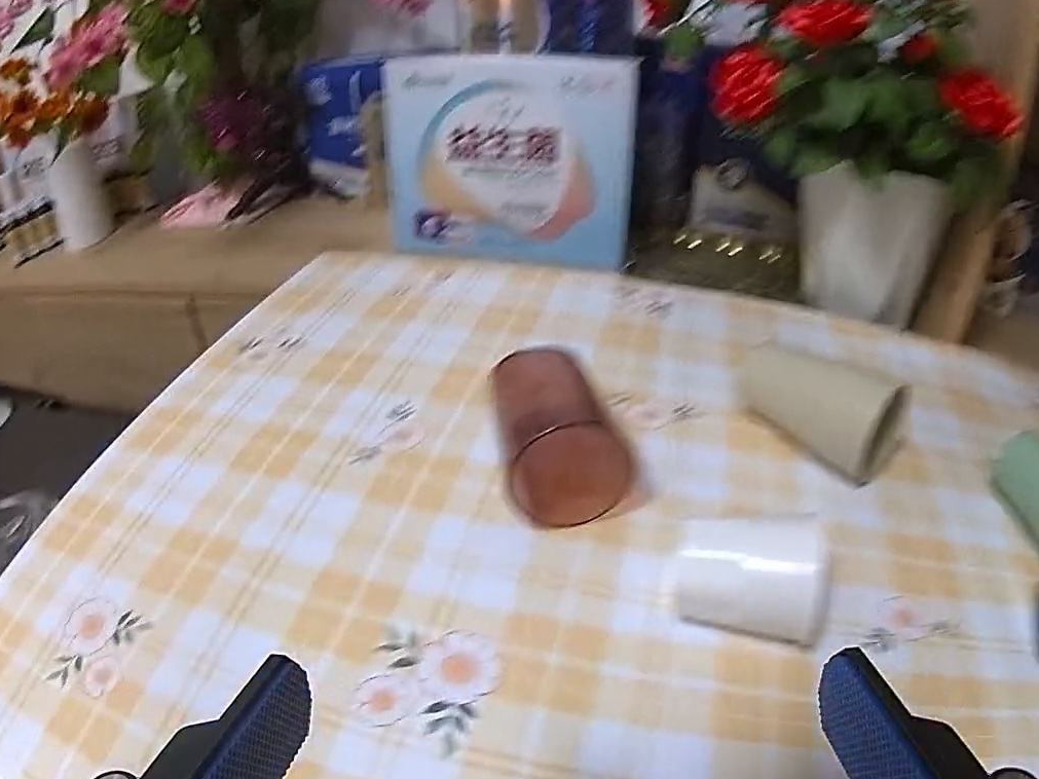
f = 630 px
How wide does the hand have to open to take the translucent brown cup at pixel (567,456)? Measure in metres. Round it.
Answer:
0.06
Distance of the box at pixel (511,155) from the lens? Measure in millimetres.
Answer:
616
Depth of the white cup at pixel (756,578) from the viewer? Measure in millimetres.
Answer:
268
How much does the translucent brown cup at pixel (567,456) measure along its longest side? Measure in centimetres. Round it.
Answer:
11
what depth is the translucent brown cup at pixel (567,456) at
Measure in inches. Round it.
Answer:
13
